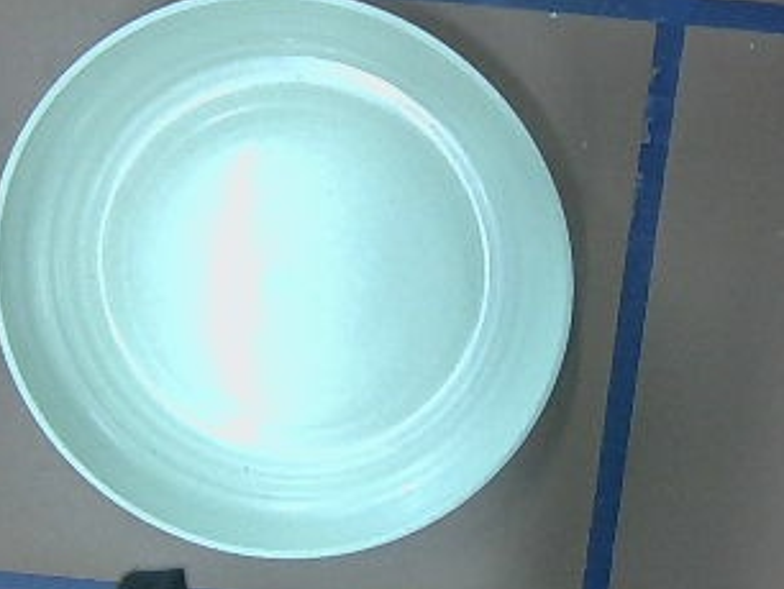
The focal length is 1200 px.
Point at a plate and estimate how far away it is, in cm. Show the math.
Pixel: (280, 265)
Edge pixels: (72, 65), (487, 480)
Size in pixels = sqrt((487 - 72)^2 + (480 - 65)^2) = 587 px
Real size: about 19.7 cm
Distance from the camera = focal length * real size / size in pixels = 1200 * 19.7 / 587 = 40.3 cm
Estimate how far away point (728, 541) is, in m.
0.45
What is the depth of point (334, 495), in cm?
43.4
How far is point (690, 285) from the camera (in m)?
0.43
